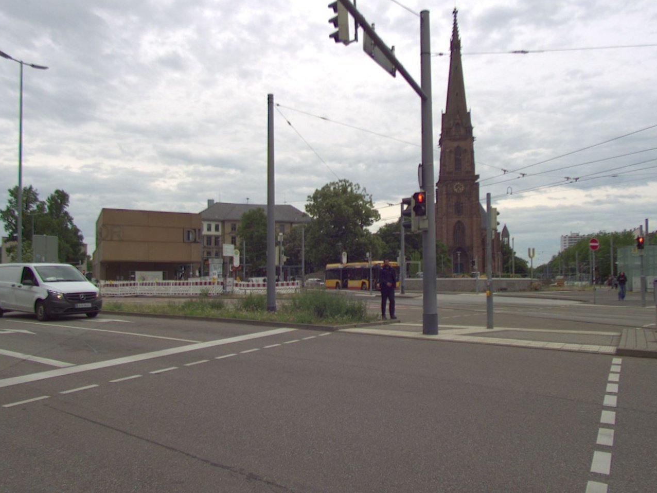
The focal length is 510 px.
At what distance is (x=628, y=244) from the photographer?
48.4 m

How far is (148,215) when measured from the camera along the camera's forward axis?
158 feet

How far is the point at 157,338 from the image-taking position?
1094 cm

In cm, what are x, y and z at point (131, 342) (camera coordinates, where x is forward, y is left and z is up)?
(1047, 409, -193)

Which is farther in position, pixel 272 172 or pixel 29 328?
pixel 272 172

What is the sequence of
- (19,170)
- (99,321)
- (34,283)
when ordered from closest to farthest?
(99,321) → (34,283) → (19,170)

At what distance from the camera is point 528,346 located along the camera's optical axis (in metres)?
9.11

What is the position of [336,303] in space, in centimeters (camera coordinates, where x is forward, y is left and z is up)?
(1465, -22, -160)

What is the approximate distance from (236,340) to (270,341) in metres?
0.82

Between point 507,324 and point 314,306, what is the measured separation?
5559 mm

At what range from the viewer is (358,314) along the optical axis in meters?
14.8

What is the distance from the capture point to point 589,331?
11885 millimetres

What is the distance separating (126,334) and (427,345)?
22.9 ft

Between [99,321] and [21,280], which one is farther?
[21,280]

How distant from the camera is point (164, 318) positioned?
15981 millimetres

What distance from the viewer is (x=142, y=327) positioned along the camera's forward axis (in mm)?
13306

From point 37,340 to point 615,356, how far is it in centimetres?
1136

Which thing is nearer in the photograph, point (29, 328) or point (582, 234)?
point (29, 328)

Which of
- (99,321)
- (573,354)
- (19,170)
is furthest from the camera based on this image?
(19,170)

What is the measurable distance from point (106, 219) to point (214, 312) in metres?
34.8

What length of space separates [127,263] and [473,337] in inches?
1818

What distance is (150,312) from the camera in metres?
17.4

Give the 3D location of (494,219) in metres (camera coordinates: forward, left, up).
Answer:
(13.85, -4.40, 0.70)
